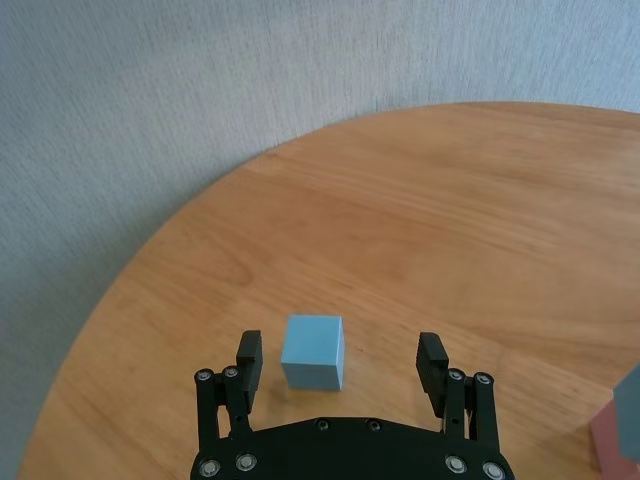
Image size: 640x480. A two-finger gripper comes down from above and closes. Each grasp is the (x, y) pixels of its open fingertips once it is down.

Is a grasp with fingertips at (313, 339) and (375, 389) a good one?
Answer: No

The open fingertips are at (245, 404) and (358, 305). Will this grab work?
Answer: Yes

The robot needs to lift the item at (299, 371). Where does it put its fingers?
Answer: [[272, 358], [362, 363]]

